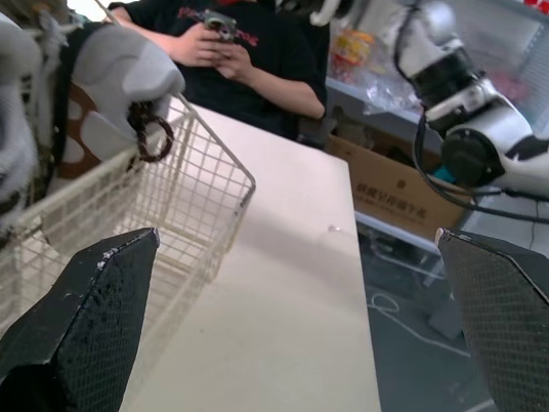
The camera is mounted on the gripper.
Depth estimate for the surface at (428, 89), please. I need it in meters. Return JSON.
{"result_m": 0.400}

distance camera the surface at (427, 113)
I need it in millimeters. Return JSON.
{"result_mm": 418}

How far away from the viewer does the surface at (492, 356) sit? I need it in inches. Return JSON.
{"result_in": 3.2}

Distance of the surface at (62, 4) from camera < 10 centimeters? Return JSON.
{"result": false}

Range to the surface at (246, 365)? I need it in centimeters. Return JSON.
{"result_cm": 31.8}

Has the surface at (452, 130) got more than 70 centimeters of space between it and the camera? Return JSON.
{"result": false}

